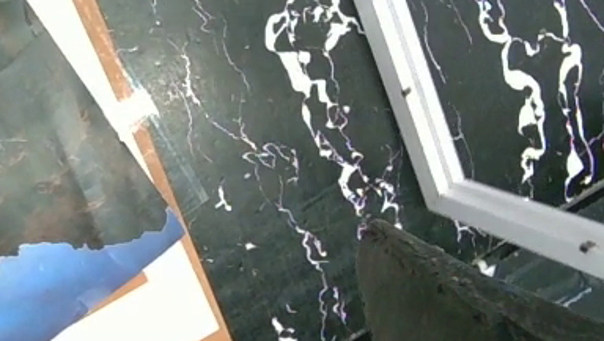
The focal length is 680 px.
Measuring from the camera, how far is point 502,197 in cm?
43.7

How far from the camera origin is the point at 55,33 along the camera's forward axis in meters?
0.311

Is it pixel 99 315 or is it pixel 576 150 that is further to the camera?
pixel 576 150

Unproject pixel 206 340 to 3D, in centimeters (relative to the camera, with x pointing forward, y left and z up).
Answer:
(39.9, 5.6, -10.0)

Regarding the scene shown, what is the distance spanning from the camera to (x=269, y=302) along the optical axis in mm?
419

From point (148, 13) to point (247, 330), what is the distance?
7.83 inches

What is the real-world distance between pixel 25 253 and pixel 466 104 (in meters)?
0.286

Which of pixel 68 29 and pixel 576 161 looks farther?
pixel 576 161

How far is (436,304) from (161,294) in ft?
0.934

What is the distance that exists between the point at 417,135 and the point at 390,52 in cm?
5.6

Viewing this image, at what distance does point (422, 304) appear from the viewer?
0.119 meters

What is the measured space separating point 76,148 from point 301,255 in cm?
15.7

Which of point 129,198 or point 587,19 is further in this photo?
point 587,19

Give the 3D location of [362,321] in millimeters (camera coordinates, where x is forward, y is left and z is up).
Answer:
(460, -37, -97)

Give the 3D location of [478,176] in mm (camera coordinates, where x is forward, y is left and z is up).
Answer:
(479, -113, -4)

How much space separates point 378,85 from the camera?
0.420 meters

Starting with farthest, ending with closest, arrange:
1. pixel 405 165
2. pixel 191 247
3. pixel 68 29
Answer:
pixel 405 165 > pixel 191 247 > pixel 68 29

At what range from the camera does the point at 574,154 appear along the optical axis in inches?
20.44

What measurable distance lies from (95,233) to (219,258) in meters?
0.078

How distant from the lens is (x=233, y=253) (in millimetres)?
398

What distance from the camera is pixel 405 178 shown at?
448 mm

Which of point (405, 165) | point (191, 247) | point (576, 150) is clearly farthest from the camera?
point (576, 150)

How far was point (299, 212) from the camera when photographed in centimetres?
41.4
